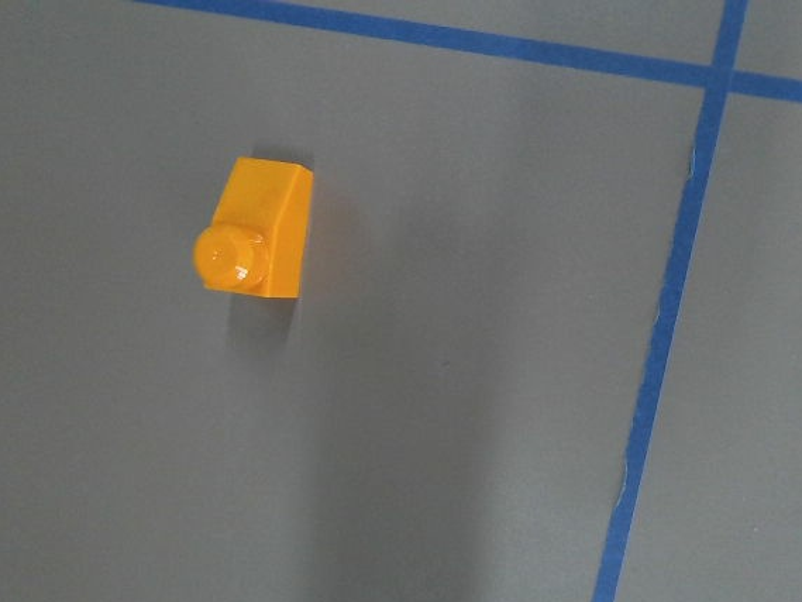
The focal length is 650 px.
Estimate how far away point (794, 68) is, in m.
0.293
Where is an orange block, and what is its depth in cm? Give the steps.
Pixel: (250, 250)
Endpoints: (211, 221), (306, 233)
Size in the image = √((306 - 211)² + (233 - 221)²) = 96 px
Actual size ≈ 4.5 cm
Distance = focal length × actual size / size in the image = 650 × 4.5 / 96 = 30.5 cm
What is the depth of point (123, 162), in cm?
33.2
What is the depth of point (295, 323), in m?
0.327
